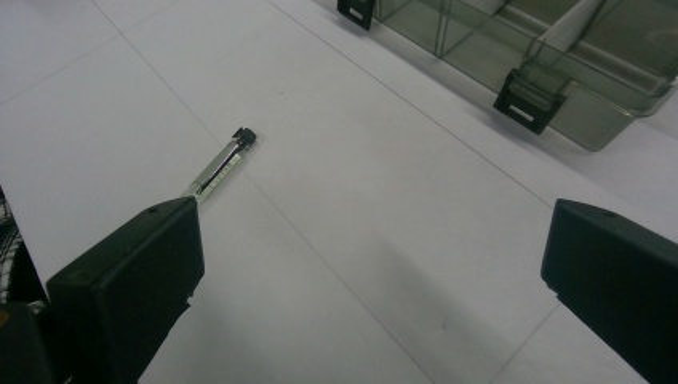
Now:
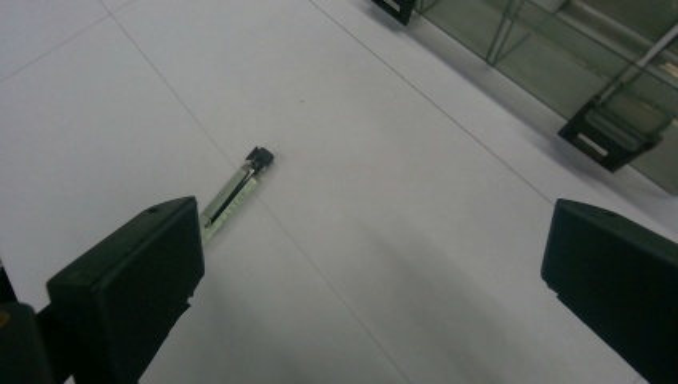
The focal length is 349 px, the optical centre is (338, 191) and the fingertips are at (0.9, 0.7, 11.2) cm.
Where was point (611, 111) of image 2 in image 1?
[526, 79]
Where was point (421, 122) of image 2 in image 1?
[381, 105]
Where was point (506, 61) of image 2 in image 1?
[452, 55]
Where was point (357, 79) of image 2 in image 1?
[328, 74]
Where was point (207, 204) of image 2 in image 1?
[198, 174]
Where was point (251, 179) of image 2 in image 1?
[236, 154]
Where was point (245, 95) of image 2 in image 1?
[233, 90]
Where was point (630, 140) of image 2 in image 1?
[543, 101]
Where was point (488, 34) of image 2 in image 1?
[432, 31]
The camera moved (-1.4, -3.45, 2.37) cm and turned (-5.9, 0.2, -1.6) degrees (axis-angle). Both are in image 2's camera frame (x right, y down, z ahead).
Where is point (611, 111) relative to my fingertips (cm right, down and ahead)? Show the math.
Match in image 1: (526, 79)
Lens distortion: small
Without the rotation = (526, 79) rotated by (5.9, -0.2, 1.6) degrees = (535, 44)
Disparity in x = 535 - 611 = -76 px
Pixels from centre = 535 - 338 = 197 px
Depth = (focal length · move right - pixels from centre · move ahead) / disparity = (349 · (-1.4) - 197 · 2.37) / (-76) = (-488.6 - 466.89) / (-76) = -955.49 / (-76) = 12.6 cm
Right of the camera = (x - centre x) · depth / focal length = (611 - 338) · 12.6 / 349 = 9.9 cm
Down from the camera = (y - centre y) · depth / focal length = (111 - 191) · 12.6 / 349 = -2.9 cm
Offset = (right, down, depth) - fingertips = (9.9, -2.9, 12.6) - (0.9, 0.7, 11.2) = (9.0, -3.6, 1.4) cm
Between the fingers? no
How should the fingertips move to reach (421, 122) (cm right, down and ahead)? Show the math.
Match in image 1: (381, 105)
Lens distortion: small
Without the rotation = (381, 105) rotated by (5.9, -0.2, 1.6) degrees = (384, 67)
Disparity in y = 67 - 122 = -55 px
Pixels from centre = 67 - 191 = -124 px
Depth = (focal length · move down - pixels from centre · move ahead) / disparity = (349 · (-3.45) - (-124) · 2.37) / (-55) = (-1204.05 - (-293.88)) / (-55) = -910.17 / (-55) = 16.5 cm
Right of the camera = (x - centre x) · depth / focal length = (421 - 338) · 16.5 / 349 = 3.9 cm
Down from the camera = (y - centre y) · depth / focal length = (122 - 191) · 16.5 / 349 = -3.3 cm
Offset = (right, down, depth) - fingertips = (3.9, -3.3, 16.5) - (0.9, 0.7, 11.2) = (3.0, -4.0, 5.3) cm
Between the fingers? no
